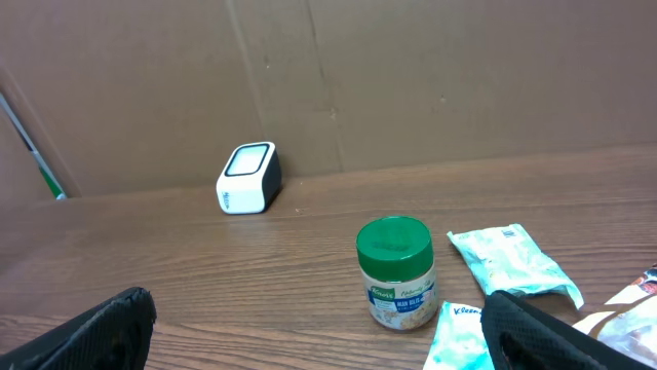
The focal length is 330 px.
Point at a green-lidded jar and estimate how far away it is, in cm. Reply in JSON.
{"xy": [393, 239], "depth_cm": 28.6}
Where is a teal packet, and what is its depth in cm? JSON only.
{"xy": [509, 265], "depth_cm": 30.7}
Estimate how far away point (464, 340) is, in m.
0.254
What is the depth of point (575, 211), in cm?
39.9
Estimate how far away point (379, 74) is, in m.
0.558
